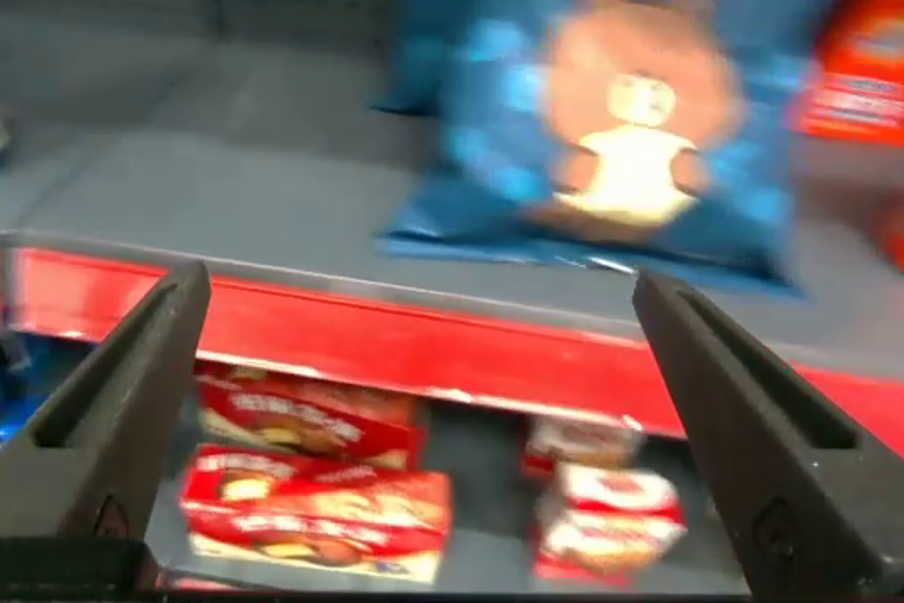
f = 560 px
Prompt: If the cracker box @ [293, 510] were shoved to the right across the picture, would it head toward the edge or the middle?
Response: The middle.

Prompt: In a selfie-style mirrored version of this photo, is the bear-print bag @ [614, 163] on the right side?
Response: No.

